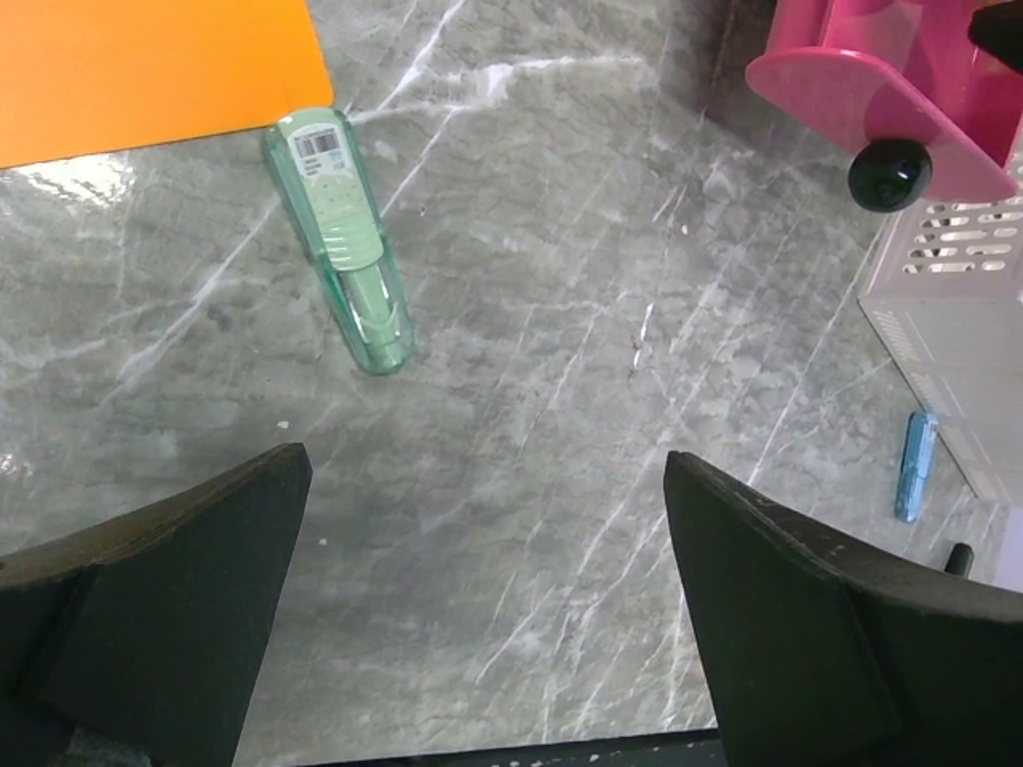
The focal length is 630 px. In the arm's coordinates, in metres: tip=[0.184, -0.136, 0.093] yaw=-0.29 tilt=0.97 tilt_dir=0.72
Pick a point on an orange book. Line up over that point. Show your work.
Orange book: at (101, 75)
Spot straight below the gripper: (344, 416)
Offset right in the picture ≈ -0.067 m
Offset up in the picture ≈ 0.098 m
Picture right, in the arm's axes = (cos(yaw), sin(yaw)) = (cos(-0.29), sin(-0.29)) = (0.958, -0.286)
Picture up, in the arm's axes = (-sin(yaw), cos(yaw)) = (0.286, 0.958)
Move = offset right * picture right + offset up * picture up = -0.067 * (0.958, -0.286) + 0.098 * (0.286, 0.958) = (-0.036, 0.113) m
Goal = tip + move = (0.184, -0.136) + (-0.036, 0.113) = (0.148, -0.023) m
Distance to move = sqrt((-0.036)^2 + 0.113^2) = 0.119 m
Lined up already (within 0.02 m)? 0.119 >= 0.02, so no
